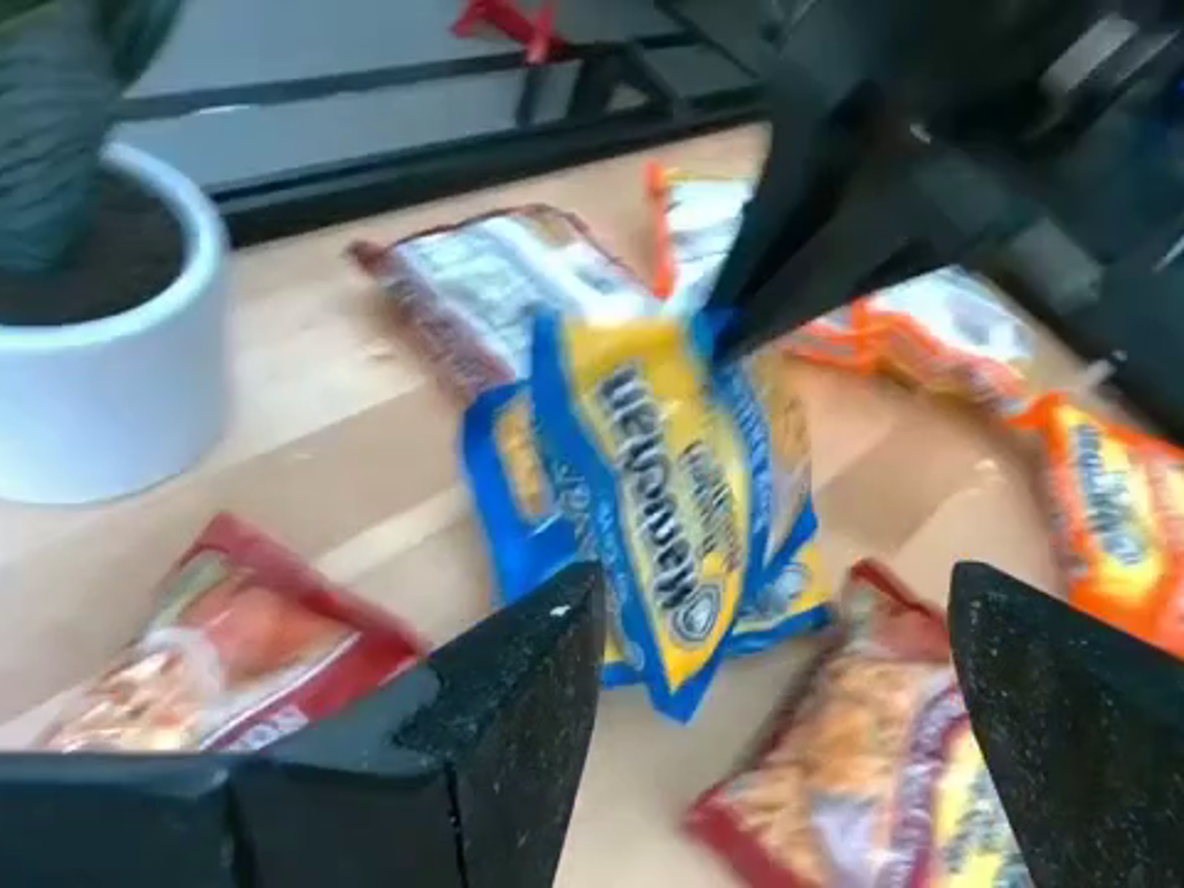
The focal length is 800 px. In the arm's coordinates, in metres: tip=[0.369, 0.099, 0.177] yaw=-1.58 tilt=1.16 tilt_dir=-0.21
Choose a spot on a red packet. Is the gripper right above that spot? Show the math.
Red packet: pixel (198, 645)
Where the gripper would land: below the picture
Error right in the picture ≈ -0.091 m
Error up in the picture ≈ 0.048 m
Picture right, in the arm's axes = (cos(yaw), sin(yaw)) = (cos(-1.58), sin(-1.58)) = (-0.009, -1.000)
Picture up, in the arm's axes = (-sin(yaw), cos(yaw)) = (1.000, -0.009)
Move = error right * picture right + error up * picture up = -0.091 * (-0.009, -1.000) + 0.048 * (1.000, -0.009) = (0.049, 0.091) m
Goal = tip + move = (0.369, 0.099) + (0.049, 0.091) = (0.418, 0.190) m
Length of the move = sqrt(0.049^2 + 0.091^2) = 0.103 m
Lined up (within 0.02 m)? 0.103 >= 0.02, so no
